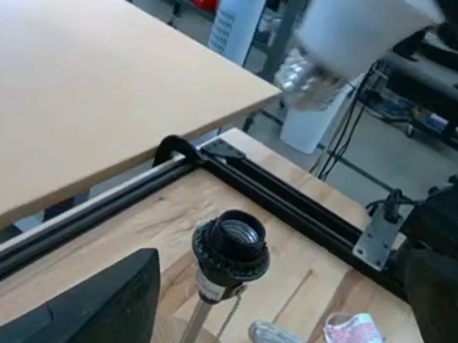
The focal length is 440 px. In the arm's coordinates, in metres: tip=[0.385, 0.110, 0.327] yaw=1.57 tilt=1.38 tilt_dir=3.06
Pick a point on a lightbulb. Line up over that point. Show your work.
Lightbulb: pixel (363, 18)
Spot straight below the gripper: below the image
Gap right in the image ≈ 0.012 m
Gap up in the image ≈ 0.076 m
Image right, in the arm's axes = (cos(yaw), sin(yaw)) = (cos(1.57), sin(1.57)) = (0.001, 1.000)
Image up, in the arm's axes = (-sin(yaw), cos(yaw)) = (-1.000, 0.001)
Move = gap right * image right + gap up * image up = 0.012 * (0.001, 1.000) + 0.076 * (-1.000, 0.001) = (-0.076, 0.012) m
Goal = tip + move = (0.385, 0.110) + (-0.076, 0.012) = (0.309, 0.122) m
Length of the move = sqrt((-0.076)^2 + 0.012^2) = 0.077 m
Lined up already (within 0.02 m)? 0.077 >= 0.02, so no
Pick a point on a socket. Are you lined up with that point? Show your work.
Socket: pixel (231, 244)
Spot straight below the gripper: below the image
Gap right in the image ≈ 0.019 m
Gap up in the image ≈ 0.134 m
Image right, in the arm's axes = (cos(yaw), sin(yaw)) = (cos(1.57), sin(1.57)) = (0.001, 1.000)
Image up, in the arm's axes = (-sin(yaw), cos(yaw)) = (-1.000, 0.001)
Move = gap right * image right + gap up * image up = 0.019 * (0.001, 1.000) + 0.134 * (-1.000, 0.001) = (-0.134, 0.019) m
Goal = tip + move = (0.385, 0.110) + (-0.134, 0.019) = (0.251, 0.129) m
Length of the move = sqrt((-0.134)^2 + 0.019^2) = 0.135 m
Lined up (within 0.02 m)? 0.135 >= 0.02, so no
